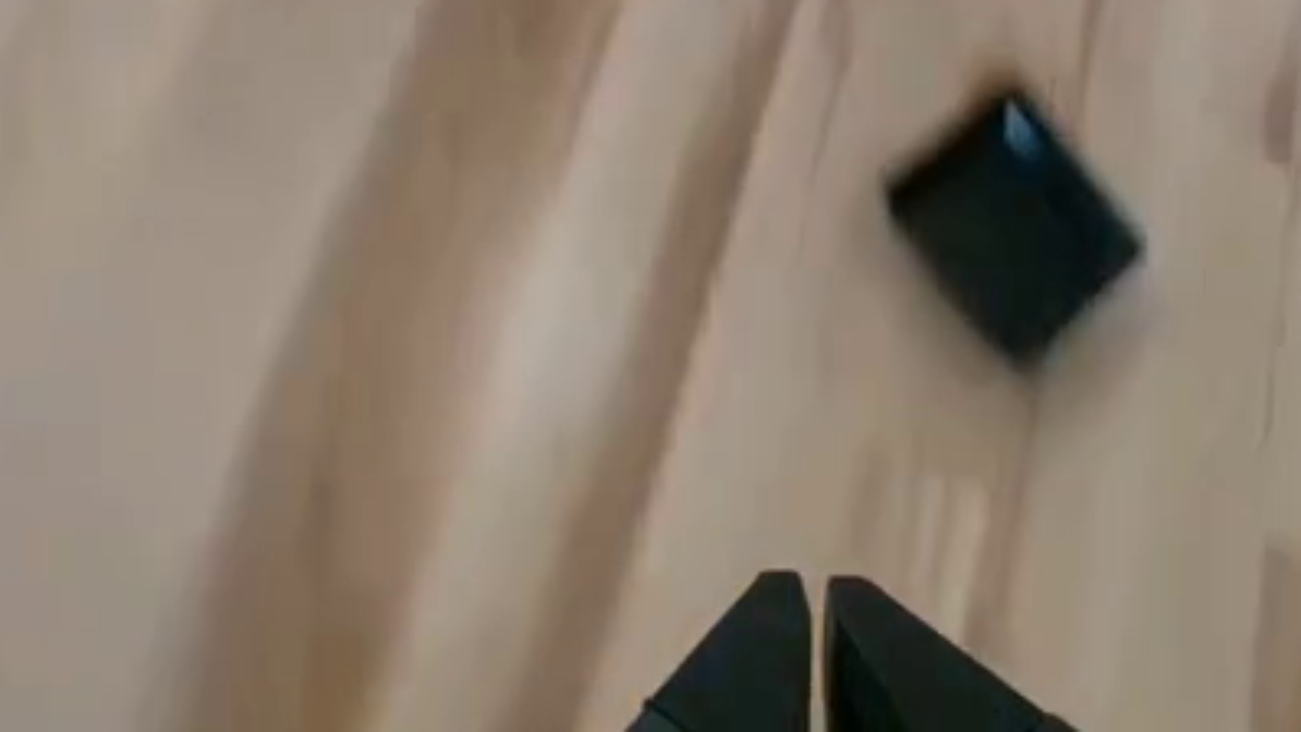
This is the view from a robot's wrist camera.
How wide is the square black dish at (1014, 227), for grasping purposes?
5.2 cm

